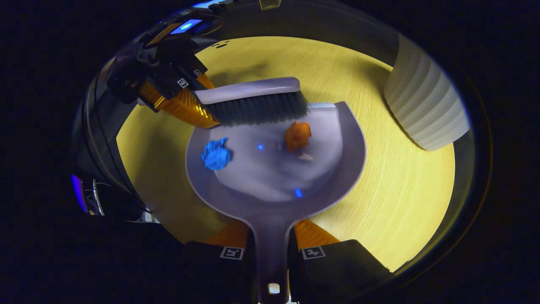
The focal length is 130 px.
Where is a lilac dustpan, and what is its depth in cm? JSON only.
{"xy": [274, 169], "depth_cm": 15.4}
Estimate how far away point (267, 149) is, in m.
0.16
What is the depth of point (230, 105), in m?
0.14
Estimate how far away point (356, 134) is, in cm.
12.8
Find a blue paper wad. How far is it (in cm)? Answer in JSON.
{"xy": [216, 154], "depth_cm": 16.0}
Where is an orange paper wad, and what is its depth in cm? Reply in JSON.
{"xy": [297, 135], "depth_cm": 15.0}
